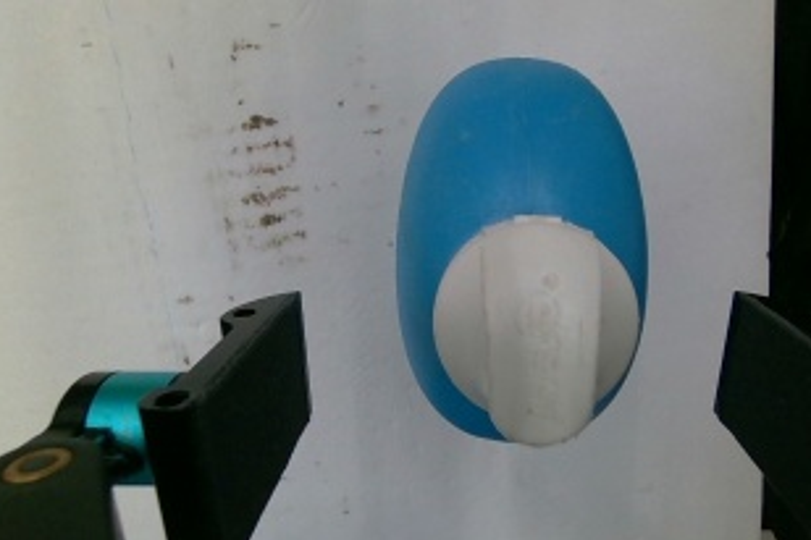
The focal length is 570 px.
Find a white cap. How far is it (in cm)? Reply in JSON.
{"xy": [536, 308], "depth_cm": 8.2}
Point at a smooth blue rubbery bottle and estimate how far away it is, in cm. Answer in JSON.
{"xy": [520, 266], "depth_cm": 8.4}
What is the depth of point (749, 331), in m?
0.100
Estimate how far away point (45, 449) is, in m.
0.066
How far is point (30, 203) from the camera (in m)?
0.277
